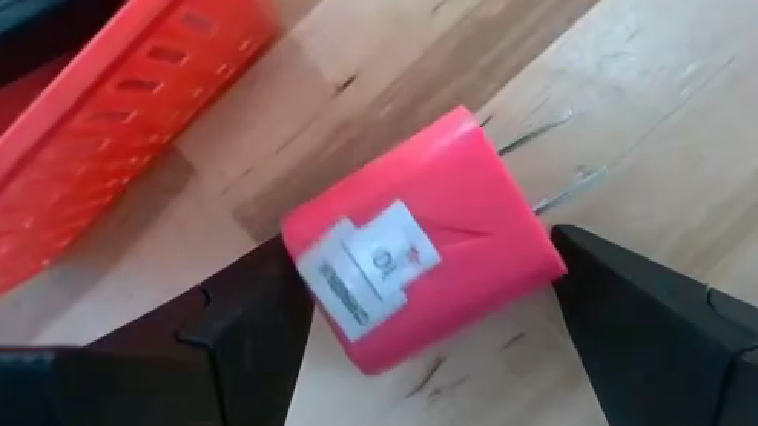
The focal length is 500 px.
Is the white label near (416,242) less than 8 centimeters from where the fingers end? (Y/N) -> Y.
